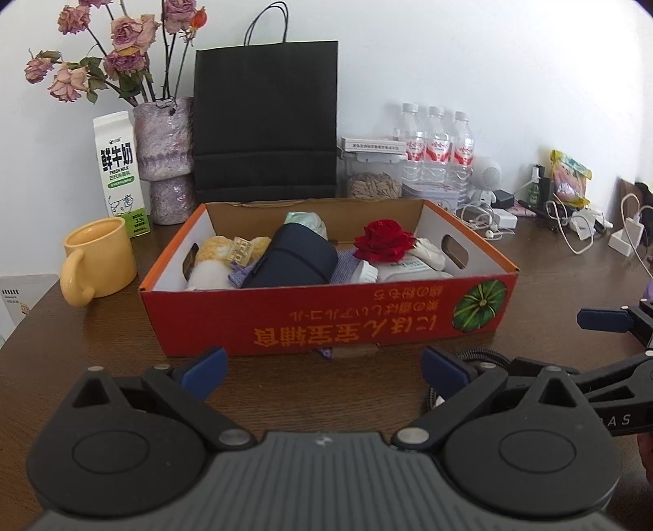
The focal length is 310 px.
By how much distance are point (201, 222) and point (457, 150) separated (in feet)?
1.75

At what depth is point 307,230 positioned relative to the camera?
0.33 meters

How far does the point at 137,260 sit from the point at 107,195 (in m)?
0.15

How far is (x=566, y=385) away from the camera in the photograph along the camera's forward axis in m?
0.07

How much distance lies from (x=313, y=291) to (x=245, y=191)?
368mm

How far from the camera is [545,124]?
597 mm

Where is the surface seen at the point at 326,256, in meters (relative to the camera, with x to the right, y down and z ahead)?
(0.002, -0.017, 0.320)

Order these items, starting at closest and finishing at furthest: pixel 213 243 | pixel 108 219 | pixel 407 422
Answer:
pixel 407 422
pixel 213 243
pixel 108 219

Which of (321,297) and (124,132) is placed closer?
(321,297)

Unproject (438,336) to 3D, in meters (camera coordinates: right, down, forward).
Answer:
(0.105, 0.059, 0.264)

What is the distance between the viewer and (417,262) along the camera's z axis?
12.18 inches

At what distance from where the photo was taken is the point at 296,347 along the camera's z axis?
0.25 m

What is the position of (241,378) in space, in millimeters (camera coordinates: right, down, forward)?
(-67, 84, 227)

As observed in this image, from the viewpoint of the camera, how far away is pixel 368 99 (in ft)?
1.83

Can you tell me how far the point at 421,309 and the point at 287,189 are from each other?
1.202ft

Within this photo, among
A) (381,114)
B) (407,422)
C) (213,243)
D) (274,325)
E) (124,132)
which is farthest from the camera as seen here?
(381,114)

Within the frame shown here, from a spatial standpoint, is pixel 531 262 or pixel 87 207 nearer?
pixel 531 262

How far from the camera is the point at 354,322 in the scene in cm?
23.9

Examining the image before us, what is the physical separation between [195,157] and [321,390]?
1.492ft

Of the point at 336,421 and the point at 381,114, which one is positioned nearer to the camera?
the point at 336,421

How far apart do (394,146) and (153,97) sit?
0.42 m

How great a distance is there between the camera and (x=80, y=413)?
0.173ft

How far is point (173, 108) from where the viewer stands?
41.7 cm
